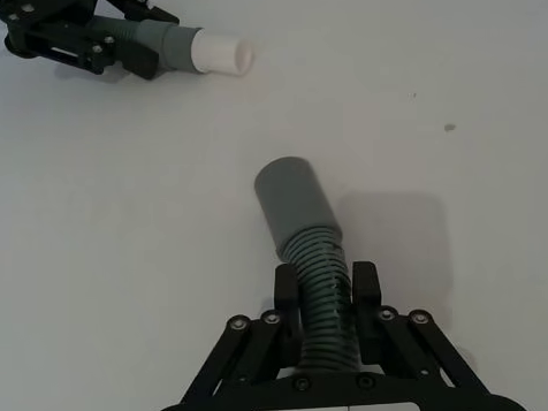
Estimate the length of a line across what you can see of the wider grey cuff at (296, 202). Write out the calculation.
Actual size ≈ 2.7 cm
Edges: (265, 216), (323, 192)
Apparent size = sqrt((323 - 265)^2 + (216 - 192)^2) = 63 px
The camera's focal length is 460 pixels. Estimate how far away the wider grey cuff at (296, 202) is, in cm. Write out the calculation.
Depth = focal length * actual size / apparent size = 460 * 2.7 / 63 = 19.7 cm
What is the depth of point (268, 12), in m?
0.286
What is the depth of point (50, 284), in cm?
22.5
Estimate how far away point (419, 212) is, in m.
0.203
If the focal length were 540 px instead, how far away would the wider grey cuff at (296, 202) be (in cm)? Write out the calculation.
Depth = focal length * actual size / apparent size = 540 * 2.7 / 63 = 23.1 cm
